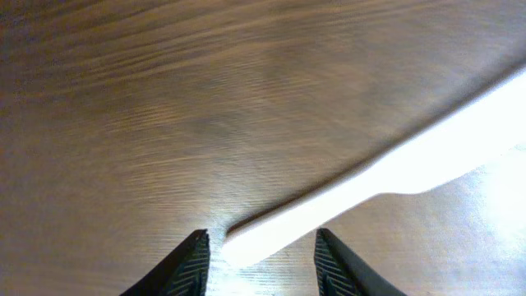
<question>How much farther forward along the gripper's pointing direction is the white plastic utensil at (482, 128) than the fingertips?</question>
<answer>Around 2.8 centimeters</answer>
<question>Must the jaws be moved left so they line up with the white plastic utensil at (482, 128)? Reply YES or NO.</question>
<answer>NO</answer>
